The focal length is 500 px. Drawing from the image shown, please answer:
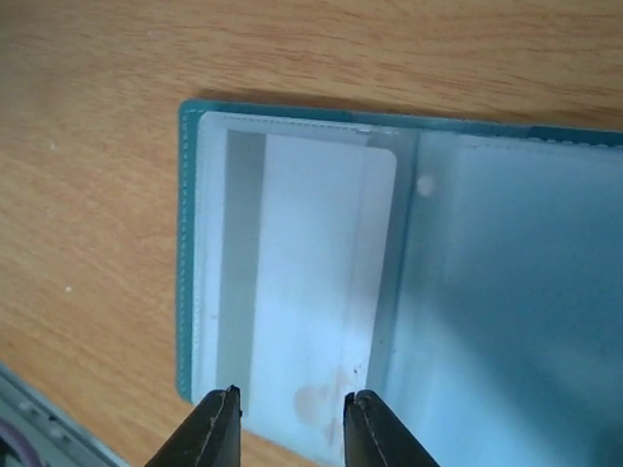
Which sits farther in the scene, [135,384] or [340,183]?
[135,384]

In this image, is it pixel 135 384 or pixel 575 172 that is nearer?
pixel 575 172

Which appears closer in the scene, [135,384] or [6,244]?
[135,384]

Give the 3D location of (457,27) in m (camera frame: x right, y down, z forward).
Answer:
(0.033, -0.046, 0.113)

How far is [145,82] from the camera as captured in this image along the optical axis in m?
0.166

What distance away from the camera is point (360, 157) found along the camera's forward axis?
119 mm

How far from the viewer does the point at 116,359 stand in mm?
201

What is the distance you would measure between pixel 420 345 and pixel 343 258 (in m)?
0.027

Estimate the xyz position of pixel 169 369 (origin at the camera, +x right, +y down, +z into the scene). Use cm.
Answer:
(-5.3, 5.1, 18.4)

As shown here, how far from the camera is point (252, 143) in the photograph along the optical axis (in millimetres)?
132

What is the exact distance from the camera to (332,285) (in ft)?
0.420

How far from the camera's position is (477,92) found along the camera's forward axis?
0.372ft

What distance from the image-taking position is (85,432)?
23.3 centimetres

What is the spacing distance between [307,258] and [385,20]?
61 millimetres

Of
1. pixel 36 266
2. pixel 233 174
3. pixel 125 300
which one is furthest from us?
pixel 36 266

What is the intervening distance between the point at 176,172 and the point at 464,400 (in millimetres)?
112

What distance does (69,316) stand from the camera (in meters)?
0.213

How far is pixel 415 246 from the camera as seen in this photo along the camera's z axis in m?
0.115

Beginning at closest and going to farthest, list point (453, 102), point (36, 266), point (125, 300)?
1. point (453, 102)
2. point (125, 300)
3. point (36, 266)

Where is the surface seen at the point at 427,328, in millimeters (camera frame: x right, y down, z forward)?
(27, 22, 117)

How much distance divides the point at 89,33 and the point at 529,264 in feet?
0.540

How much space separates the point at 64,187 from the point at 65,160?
1.1 centimetres

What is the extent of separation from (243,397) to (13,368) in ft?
0.549
